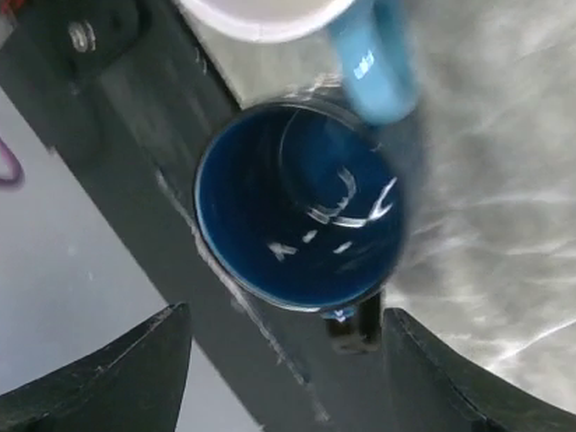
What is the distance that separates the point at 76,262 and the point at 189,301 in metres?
0.089

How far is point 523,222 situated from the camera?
0.269 meters

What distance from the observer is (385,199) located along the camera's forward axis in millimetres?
282

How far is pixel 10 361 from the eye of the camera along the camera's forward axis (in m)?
0.454

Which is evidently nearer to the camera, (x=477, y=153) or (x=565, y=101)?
(x=565, y=101)

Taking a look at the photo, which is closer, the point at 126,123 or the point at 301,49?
the point at 301,49

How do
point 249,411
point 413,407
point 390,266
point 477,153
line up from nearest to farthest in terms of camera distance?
point 413,407, point 390,266, point 477,153, point 249,411

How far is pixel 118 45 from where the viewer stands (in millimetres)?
305

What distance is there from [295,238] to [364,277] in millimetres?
59

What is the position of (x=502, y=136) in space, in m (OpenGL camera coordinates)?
(0.101, 0.037, -0.258)

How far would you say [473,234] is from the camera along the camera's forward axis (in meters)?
0.280

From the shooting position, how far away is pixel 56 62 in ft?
1.064

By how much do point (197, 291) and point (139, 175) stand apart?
81 millimetres

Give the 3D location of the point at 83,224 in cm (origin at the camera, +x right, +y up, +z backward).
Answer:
(-13.5, -0.6, -36.7)

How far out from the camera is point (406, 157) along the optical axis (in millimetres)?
279

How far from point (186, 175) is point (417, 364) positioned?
245 millimetres

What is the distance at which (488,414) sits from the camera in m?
0.075

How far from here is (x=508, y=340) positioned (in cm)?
29.3

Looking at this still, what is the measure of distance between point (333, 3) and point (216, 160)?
0.270 ft

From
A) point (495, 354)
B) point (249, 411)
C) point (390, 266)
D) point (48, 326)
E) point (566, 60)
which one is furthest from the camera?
point (48, 326)

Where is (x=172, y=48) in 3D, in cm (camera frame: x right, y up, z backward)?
(-6.1, 8.9, -30.0)

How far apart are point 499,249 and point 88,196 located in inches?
9.85
